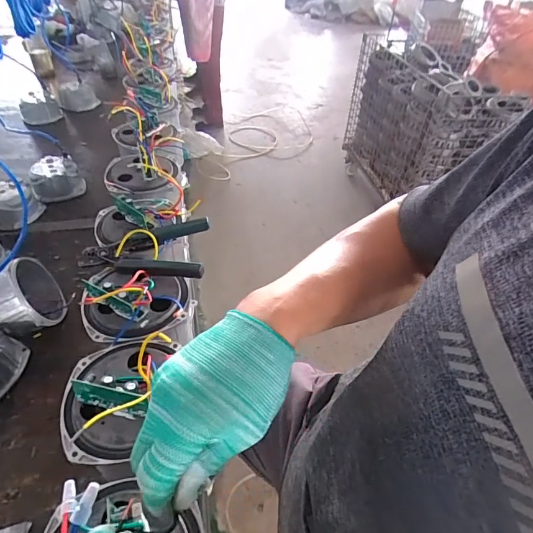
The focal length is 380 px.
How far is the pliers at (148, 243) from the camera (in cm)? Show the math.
Edge pixels: (79, 260), (203, 269)
True size across the line of sight ≈ 17.3 cm
Size in the image = sqrt((203 - 79)^2 + (269 - 260)^2) = 124 px
Depth = focal length * true size / size in the image = 380 * 17.3 / 124 = 53.0 cm
